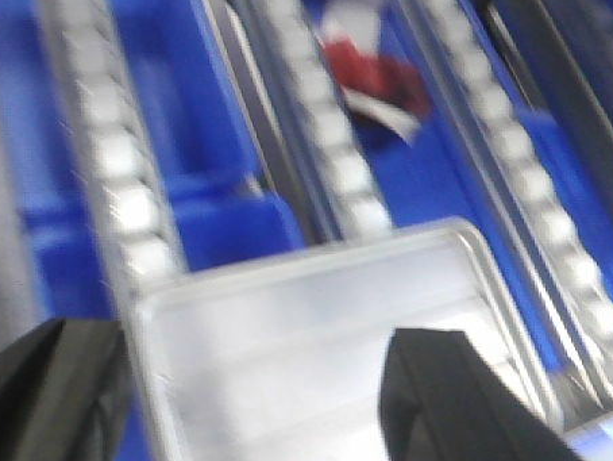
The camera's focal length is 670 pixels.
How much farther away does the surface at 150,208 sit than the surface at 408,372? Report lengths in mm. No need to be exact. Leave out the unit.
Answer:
274
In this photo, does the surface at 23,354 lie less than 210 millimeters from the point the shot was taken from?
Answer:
Yes.
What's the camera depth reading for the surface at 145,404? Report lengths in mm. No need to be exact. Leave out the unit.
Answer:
315
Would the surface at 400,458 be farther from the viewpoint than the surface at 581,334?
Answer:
No.
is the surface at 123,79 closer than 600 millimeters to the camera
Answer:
Yes.
